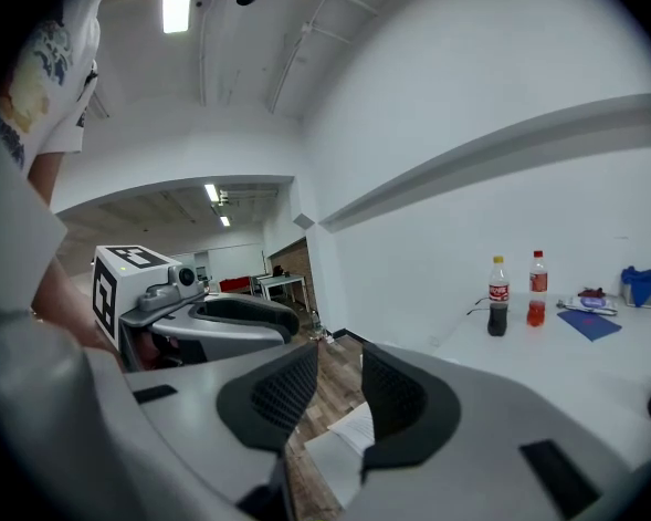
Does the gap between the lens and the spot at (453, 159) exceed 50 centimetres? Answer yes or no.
yes

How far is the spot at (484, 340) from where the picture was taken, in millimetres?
349

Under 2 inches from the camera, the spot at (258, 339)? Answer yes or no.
no

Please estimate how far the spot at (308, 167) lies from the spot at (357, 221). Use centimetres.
108.2

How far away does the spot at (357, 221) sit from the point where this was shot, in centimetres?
158.7

